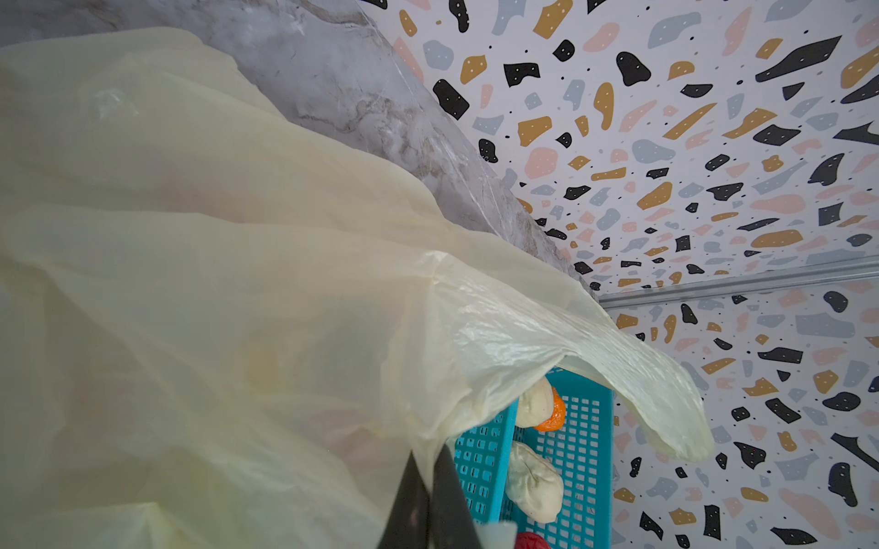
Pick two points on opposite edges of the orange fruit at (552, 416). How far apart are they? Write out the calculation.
Real size ≈ 4.8 cm
Opposite edges: (546, 432), (561, 398)
Size in the image = √((561 − 546)² + (432 − 398)²) = 37 px
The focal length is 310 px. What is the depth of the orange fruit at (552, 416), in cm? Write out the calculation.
Depth = focal length × real size ÷ size in the image = 310 × 4.8 ÷ 37 = 40.2 cm
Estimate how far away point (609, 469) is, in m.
0.400
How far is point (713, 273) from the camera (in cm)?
67.1
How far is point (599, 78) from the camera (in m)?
0.379
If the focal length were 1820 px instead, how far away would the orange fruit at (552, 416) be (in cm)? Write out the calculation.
Depth = focal length × real size ÷ size in the image = 1820 × 4.8 ÷ 37 = 236.1 cm
